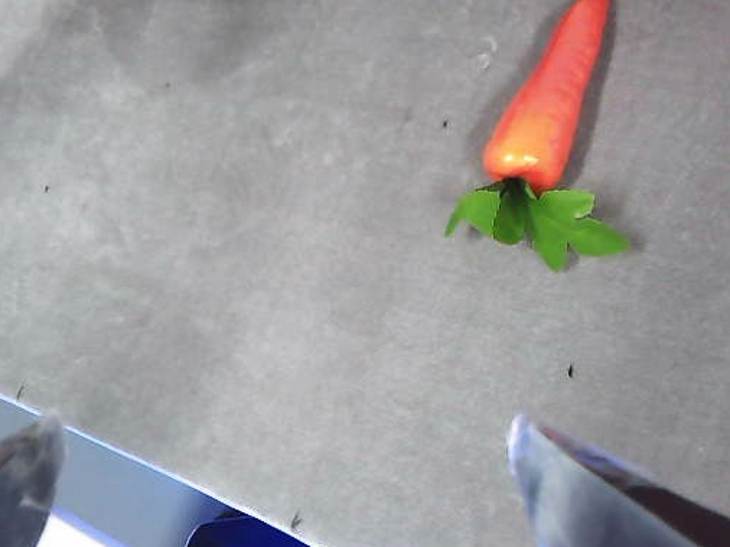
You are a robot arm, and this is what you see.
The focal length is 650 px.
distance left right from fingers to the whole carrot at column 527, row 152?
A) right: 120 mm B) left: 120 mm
A

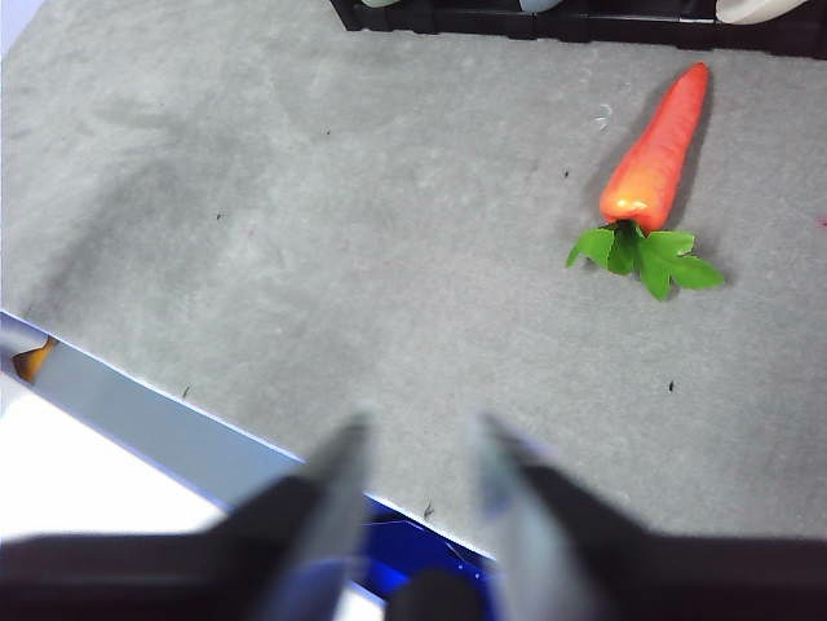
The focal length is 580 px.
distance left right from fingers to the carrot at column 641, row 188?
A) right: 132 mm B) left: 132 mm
A

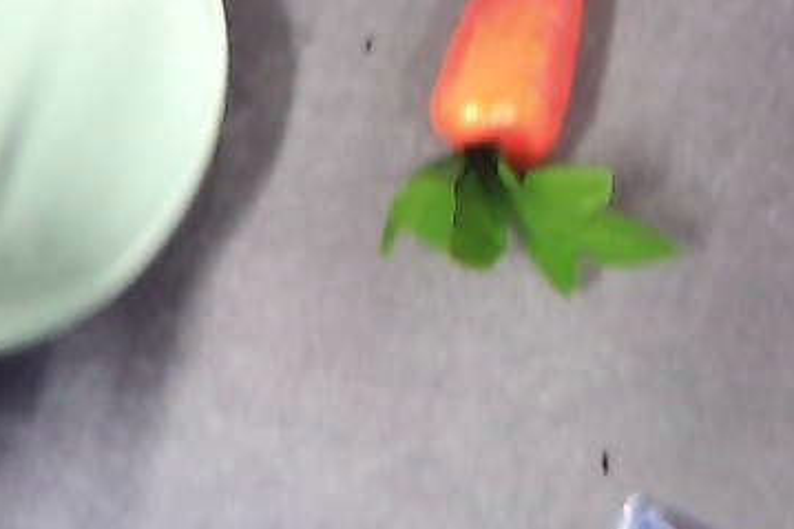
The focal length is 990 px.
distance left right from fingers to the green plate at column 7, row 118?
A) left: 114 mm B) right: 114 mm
A

